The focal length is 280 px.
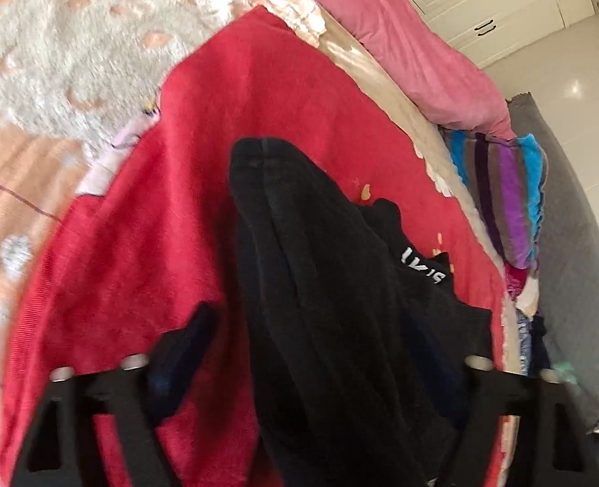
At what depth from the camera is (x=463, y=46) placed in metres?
1.769

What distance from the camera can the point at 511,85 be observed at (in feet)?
5.499

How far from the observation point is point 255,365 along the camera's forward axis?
105mm

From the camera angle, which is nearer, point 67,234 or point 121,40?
point 67,234

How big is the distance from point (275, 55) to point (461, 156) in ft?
2.389

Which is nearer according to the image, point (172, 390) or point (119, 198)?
point (172, 390)

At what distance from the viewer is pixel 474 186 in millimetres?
703

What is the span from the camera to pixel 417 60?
0.494 metres

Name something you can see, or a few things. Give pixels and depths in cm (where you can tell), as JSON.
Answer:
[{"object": "plush throw", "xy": [133, 289], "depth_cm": 10.2}, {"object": "fleece blanket", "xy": [56, 94]}, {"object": "garment", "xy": [330, 308]}]

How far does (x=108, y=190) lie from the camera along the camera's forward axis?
10.5 cm

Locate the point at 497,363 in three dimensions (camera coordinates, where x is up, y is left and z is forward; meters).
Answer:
(-0.271, -0.433, 0.464)

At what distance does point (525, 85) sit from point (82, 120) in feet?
9.262

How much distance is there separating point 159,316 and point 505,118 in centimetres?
97.1

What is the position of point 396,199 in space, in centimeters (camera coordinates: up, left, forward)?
(4.7, -10.6, 29.0)

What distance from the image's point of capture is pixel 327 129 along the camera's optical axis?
0.211 metres

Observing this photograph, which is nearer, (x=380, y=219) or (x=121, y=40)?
(x=121, y=40)

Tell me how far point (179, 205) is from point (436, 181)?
416 mm

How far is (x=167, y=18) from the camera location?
0.156 metres
